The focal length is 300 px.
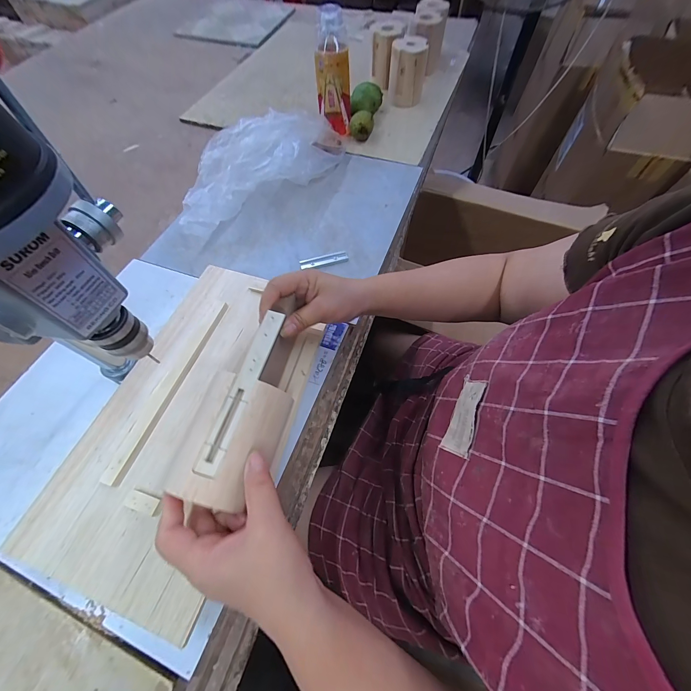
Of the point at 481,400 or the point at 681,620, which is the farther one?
the point at 481,400

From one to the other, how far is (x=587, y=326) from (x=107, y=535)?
45.1 centimetres

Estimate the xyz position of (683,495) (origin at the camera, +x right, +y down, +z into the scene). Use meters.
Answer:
(0.139, 0.062, 0.125)

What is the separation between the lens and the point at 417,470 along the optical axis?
1.196ft

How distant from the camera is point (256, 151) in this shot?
0.501 meters

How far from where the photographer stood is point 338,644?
7.43 inches

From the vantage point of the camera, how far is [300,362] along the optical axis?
0.346 metres

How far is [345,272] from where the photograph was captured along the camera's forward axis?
500mm

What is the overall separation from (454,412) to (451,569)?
11.8cm

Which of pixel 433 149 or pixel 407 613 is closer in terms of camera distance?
pixel 407 613

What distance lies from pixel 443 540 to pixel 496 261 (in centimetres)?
29.5

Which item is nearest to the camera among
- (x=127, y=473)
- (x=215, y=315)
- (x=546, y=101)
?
(x=127, y=473)

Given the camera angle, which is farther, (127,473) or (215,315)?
(215,315)

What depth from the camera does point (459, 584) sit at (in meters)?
0.203

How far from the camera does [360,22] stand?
0.954 m

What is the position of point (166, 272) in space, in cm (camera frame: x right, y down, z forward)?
(-29.9, -12.3, 50.6)

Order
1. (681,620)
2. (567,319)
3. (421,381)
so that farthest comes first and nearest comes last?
(421,381) > (567,319) > (681,620)

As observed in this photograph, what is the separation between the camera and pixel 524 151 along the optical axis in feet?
3.933

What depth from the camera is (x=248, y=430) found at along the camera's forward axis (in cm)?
24.7

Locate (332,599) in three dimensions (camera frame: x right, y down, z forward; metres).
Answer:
(-0.009, 0.176, 0.209)

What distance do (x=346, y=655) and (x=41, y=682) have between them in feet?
0.982

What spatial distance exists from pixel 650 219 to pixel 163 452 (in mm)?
468

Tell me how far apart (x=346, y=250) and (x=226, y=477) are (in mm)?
392
